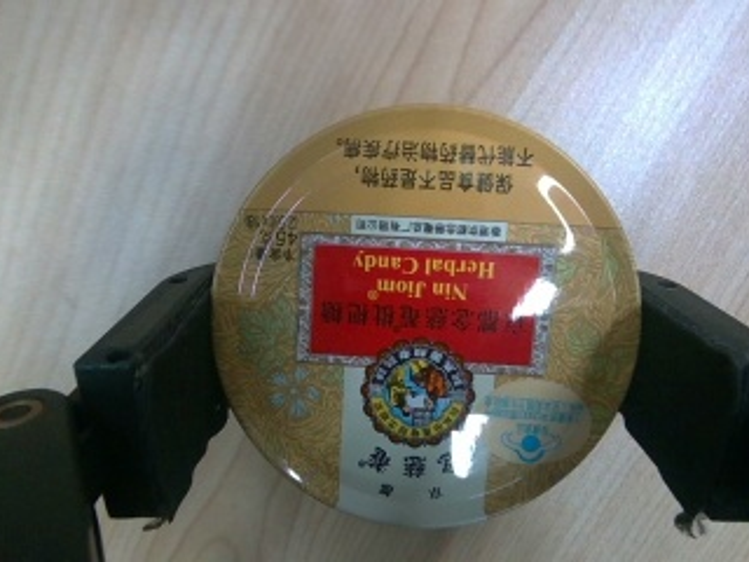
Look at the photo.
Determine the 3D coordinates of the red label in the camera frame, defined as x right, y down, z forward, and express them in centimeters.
0.4, 0.2, 8.1
